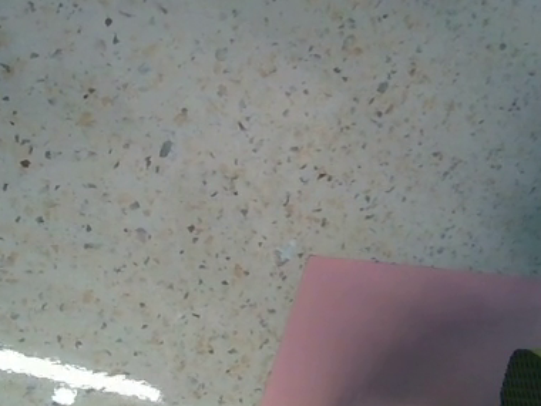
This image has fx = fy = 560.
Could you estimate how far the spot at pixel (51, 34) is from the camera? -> 14.1cm
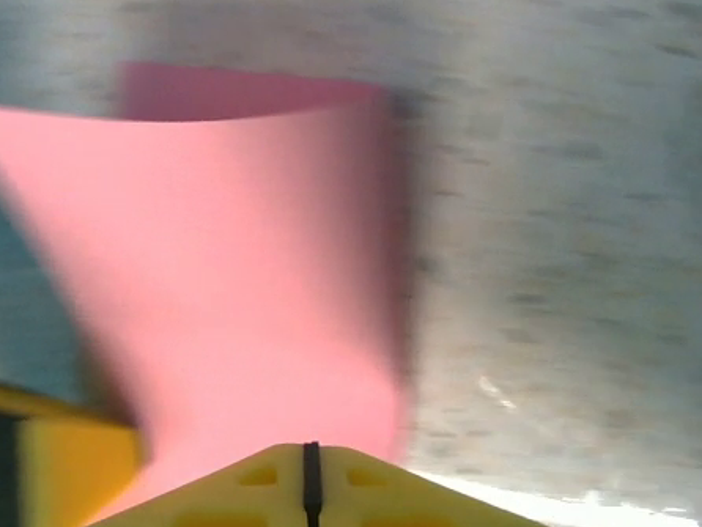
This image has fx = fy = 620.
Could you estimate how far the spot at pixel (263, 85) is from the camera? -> 13.7cm
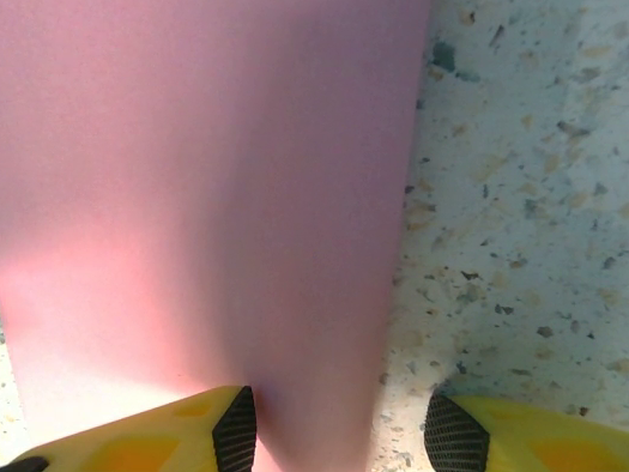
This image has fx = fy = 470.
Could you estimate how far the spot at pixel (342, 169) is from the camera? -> 7.6cm
